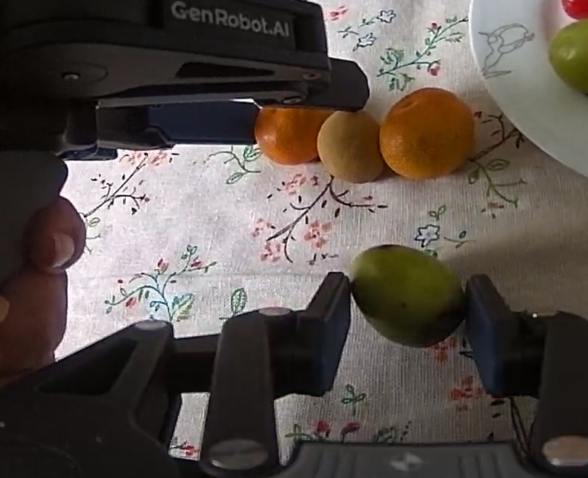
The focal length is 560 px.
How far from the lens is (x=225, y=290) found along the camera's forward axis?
8.82 inches

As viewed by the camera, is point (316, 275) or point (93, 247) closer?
point (316, 275)

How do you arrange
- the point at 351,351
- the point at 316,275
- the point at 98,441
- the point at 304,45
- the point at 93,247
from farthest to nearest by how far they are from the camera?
the point at 93,247
the point at 316,275
the point at 351,351
the point at 304,45
the point at 98,441

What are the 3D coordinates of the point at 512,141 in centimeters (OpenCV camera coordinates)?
(8.0, -3.5, 19.5)

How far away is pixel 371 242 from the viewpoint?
0.203m

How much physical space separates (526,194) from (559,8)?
0.091m

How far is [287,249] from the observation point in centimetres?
22.0

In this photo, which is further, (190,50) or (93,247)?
(93,247)

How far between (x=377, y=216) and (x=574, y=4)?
117 mm

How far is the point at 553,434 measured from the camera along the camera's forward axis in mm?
61

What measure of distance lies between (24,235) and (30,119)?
1.29 inches

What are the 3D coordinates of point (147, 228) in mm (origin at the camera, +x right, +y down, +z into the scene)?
(-70, -4, 266)

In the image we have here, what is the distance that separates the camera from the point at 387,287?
13.5cm

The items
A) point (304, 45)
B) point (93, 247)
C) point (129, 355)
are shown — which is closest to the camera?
point (129, 355)

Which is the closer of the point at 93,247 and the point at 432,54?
the point at 432,54

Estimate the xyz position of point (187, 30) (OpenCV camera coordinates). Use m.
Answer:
(-0.024, -0.043, 0.114)

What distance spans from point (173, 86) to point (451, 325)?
3.66 inches

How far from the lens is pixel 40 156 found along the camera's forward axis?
5.42 inches

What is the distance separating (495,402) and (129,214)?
19.6 centimetres

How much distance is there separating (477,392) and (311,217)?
96 millimetres

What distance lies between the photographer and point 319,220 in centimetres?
22.0

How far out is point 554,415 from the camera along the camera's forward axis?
2.54 inches

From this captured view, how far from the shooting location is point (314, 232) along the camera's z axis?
218 mm
